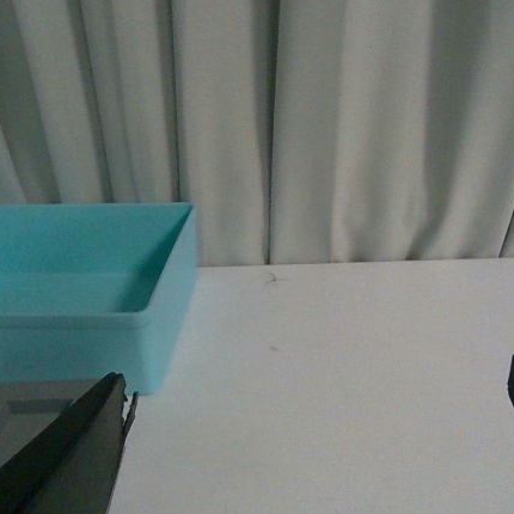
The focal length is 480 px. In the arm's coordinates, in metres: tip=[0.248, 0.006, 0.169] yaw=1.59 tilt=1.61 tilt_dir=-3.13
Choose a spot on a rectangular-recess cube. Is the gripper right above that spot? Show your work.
Rectangular-recess cube: pixel (10, 426)
Spot straight below the gripper: below the picture
Error right in the picture ≈ -0.195 m
Error up in the picture ≈ 0.173 m
Picture right, in the arm's axes = (cos(yaw), sin(yaw)) = (cos(1.59), sin(1.59)) = (-0.019, 1.000)
Picture up, in the arm's axes = (-sin(yaw), cos(yaw)) = (-1.000, -0.019)
Move = error right * picture right + error up * picture up = -0.195 * (-0.019, 1.000) + 0.173 * (-1.000, -0.019) = (-0.169, -0.198) m
Target = tip + move = (0.248, 0.006) + (-0.169, -0.198) = (0.079, -0.192) m
Distance to move = sqrt((-0.169)^2 + (-0.198)^2) = 0.260 m
Lined up (within 0.02 m)? 0.260 >= 0.02, so no
